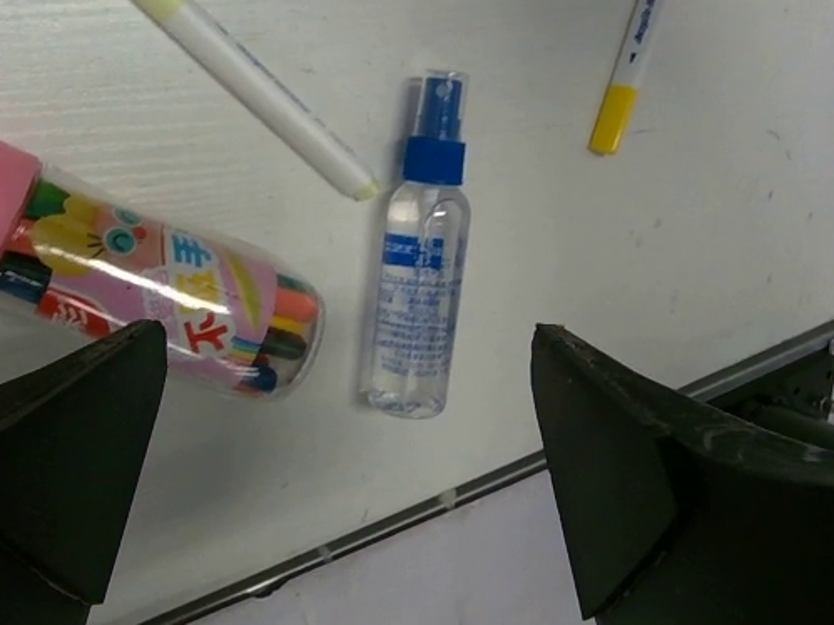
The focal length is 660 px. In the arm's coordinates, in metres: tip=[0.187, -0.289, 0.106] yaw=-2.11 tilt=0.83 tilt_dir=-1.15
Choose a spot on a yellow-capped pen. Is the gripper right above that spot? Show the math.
Yellow-capped pen: at (620, 99)
Where the gripper would land: (254, 285)
Error right in the image ≈ 0.190 m
Error up in the image ≈ 0.055 m
Image right, in the arm's axes = (cos(yaw), sin(yaw)) = (cos(-2.11), sin(-2.11)) = (-0.513, -0.858)
Image up, in the arm's axes = (-sin(yaw), cos(yaw)) = (0.858, -0.513)
Move = error right × image right + error up × image up = 0.190 × (-0.513, -0.858) + 0.055 × (0.858, -0.513) = (-0.050, -0.191) m
Target = tip + move = (0.187, -0.289) + (-0.050, -0.191) = (0.137, -0.480) m
Distance to move = √((-0.050)² + (-0.191)²) = 0.197 m
Lined up (within 0.02 m)? 0.197 ≥ 0.02, so no
